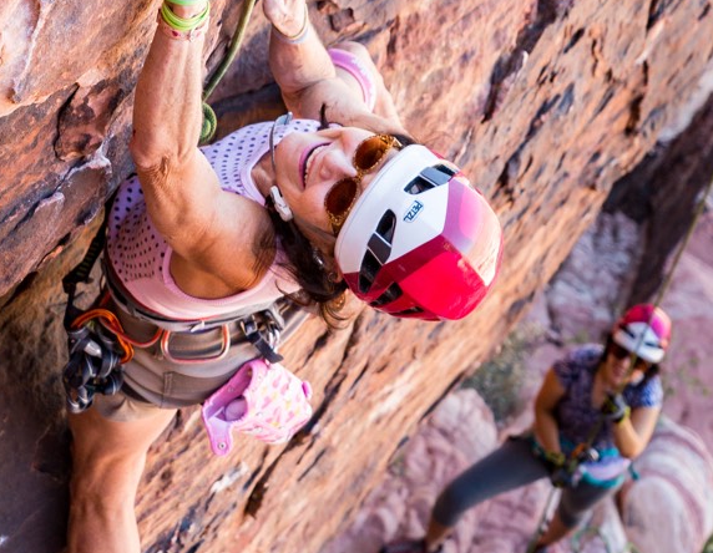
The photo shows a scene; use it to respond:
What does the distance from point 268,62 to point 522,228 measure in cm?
254

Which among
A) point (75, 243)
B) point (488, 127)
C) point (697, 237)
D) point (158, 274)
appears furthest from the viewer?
point (697, 237)

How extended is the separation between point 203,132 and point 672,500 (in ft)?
21.5

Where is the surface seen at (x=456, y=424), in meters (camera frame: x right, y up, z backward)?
(0.72, -1.06, -8.43)

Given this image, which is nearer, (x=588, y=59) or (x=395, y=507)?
(x=588, y=59)

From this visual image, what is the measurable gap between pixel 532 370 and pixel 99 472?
6.83m

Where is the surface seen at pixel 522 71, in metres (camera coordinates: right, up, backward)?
(0.63, 0.78, -4.44)

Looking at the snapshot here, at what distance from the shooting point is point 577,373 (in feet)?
19.5

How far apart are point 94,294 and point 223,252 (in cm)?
97

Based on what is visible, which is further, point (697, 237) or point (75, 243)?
point (697, 237)

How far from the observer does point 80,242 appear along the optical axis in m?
3.38

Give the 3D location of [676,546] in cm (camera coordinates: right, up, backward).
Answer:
(230, -194, -844)

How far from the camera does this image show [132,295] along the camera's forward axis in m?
2.95

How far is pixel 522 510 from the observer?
26.1 ft

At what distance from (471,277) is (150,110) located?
29.4 inches

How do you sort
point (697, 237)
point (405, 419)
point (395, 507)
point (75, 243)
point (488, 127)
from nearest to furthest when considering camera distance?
point (75, 243) < point (488, 127) < point (405, 419) < point (395, 507) < point (697, 237)

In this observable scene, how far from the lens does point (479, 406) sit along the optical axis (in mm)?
8705

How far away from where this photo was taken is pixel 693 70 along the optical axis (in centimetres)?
663

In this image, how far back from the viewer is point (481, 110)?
14.4ft

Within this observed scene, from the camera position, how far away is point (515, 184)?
511cm

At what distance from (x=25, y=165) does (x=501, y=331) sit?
4.36 metres

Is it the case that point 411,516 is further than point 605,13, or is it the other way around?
point 411,516

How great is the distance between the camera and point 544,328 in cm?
1068
